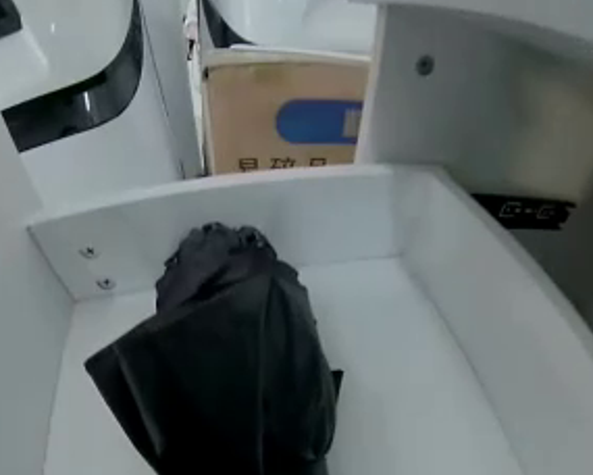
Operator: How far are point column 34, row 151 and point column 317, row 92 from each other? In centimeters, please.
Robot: 60.7
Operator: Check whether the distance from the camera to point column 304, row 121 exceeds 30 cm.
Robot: Yes
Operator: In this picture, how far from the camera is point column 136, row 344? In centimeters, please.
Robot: 7.3
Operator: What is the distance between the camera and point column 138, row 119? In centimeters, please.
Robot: 66.5
